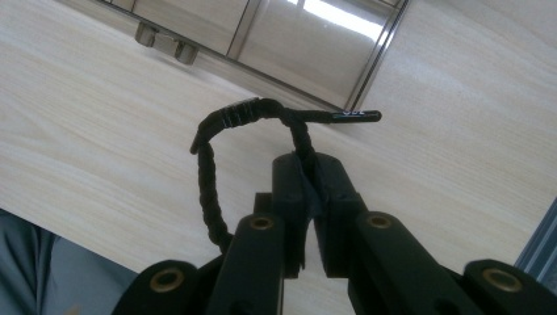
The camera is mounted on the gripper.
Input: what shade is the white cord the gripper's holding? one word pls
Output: Black, not white.
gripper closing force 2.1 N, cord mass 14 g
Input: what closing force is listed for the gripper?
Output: The gripper's closing force is listed as 2.1 N.
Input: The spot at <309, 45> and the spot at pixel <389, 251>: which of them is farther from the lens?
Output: spot at <309, 45>
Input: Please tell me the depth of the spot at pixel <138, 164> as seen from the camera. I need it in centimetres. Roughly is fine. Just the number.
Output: 19
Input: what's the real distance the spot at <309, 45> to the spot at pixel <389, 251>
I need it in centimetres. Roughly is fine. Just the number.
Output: 14
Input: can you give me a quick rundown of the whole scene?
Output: A black gripper is reaching over a pale wood-grain surface, with a dark braided cord at its fingertips that bends round in a loop. At the top there's a clear-looking case or tray with a metallic edge and what look like latches or hinges. Some dark grey-blue fabric shows in the lower left corner.
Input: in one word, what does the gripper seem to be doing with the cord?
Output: Grasping
